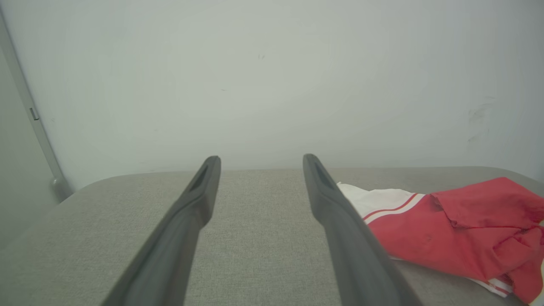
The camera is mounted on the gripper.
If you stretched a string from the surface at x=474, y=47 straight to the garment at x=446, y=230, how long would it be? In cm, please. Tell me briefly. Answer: The straight-line distance between the surface at x=474, y=47 and the garment at x=446, y=230 is 65.3 centimetres.
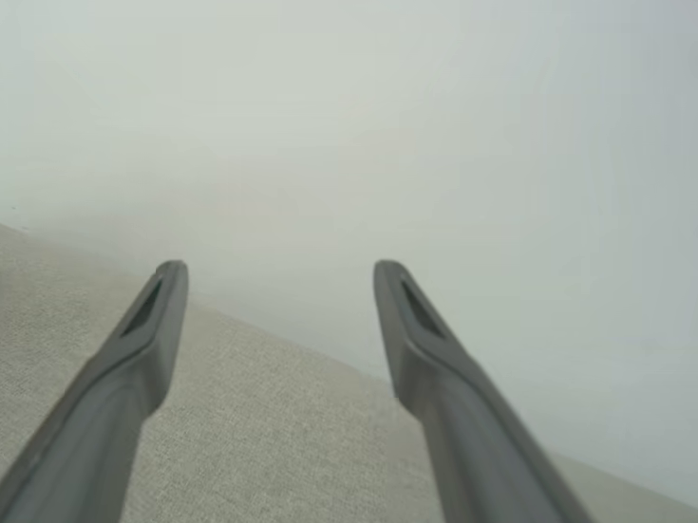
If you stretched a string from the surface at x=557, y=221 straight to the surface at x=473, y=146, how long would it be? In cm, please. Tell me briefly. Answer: The straight-line distance between the surface at x=557, y=221 and the surface at x=473, y=146 is 12.1 centimetres.
